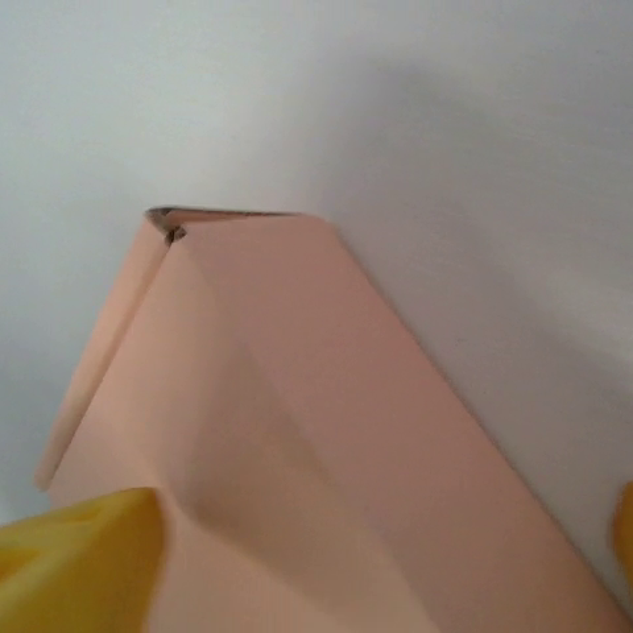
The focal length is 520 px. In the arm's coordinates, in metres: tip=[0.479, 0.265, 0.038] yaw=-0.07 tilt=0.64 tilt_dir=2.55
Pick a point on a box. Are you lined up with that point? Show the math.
Box: pixel (282, 435)
Where the gripper would land, going straight down: (396, 510)
Gap right in the image ≈ -0.008 m
Gap up in the image ≈ 0.018 m
Image right, in the arm's axes = (cos(yaw), sin(yaw)) = (cos(-0.07), sin(-0.07)) = (0.998, -0.070)
Image up, in the arm's axes = (-sin(yaw), cos(yaw)) = (0.070, 0.998)
Move = gap right × image right + gap up × image up = -0.008 × (0.998, -0.070) + 0.018 × (0.070, 0.998) = (-0.007, 0.019) m
Goal = tip + move = (0.479, 0.265) + (-0.007, 0.019) = (0.472, 0.284) m
Distance to move = √((-0.007)² + 0.019²) = 0.02025 m
Lined up (within 0.02 m)? 0.02025 ≥ 0.02, so no
